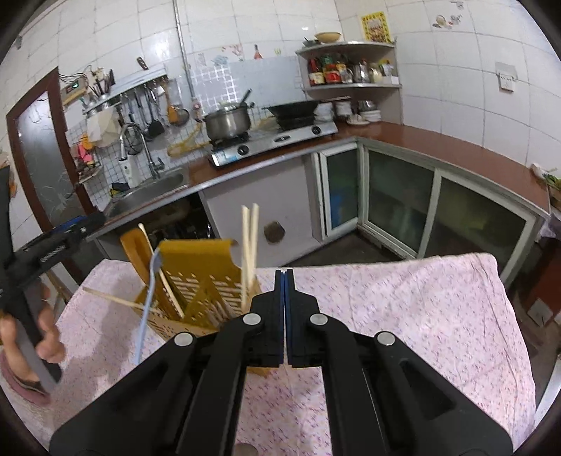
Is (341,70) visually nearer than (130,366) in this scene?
No

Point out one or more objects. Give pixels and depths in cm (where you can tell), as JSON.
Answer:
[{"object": "dark brown door", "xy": [42, 158]}, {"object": "L-shaped brown counter", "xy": [438, 140], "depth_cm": 92.0}, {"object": "pink cloth", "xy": [403, 315], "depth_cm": 25.9}, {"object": "corner shelf", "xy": [350, 86], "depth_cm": 116.4}]

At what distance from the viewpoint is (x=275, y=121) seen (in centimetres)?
134.4

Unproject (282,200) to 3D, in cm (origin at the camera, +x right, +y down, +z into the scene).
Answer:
(1.4, -12.4, 117.5)

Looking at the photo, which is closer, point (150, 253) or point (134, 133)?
point (150, 253)

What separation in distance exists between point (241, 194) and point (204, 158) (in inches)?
17.28

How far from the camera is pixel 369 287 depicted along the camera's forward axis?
0.317 m

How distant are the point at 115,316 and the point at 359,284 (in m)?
0.489

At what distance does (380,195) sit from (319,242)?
1.622ft

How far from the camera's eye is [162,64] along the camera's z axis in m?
0.928

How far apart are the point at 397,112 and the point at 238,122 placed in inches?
45.83

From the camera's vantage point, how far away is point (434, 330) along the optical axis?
0.730ft

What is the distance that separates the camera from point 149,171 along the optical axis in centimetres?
120.9

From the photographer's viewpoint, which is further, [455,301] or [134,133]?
[134,133]

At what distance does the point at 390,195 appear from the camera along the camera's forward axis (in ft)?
3.702

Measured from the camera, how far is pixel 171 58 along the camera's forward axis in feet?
3.056

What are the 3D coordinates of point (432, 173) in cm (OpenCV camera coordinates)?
(67.7, -22.5, 77.4)

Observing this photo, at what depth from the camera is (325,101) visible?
1.168 metres
